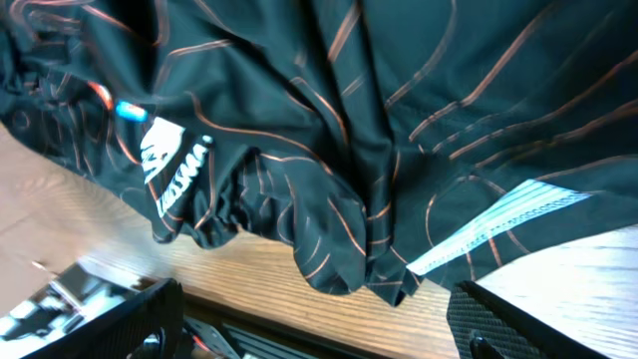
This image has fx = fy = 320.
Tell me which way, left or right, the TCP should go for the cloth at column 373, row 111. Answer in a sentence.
Relative to the end effector, the cloth falls on the right.
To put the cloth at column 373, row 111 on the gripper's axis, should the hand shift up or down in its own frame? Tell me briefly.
You'd move up.
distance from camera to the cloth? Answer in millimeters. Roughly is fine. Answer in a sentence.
Along the camera's viewing axis, the cloth is 117 mm out.
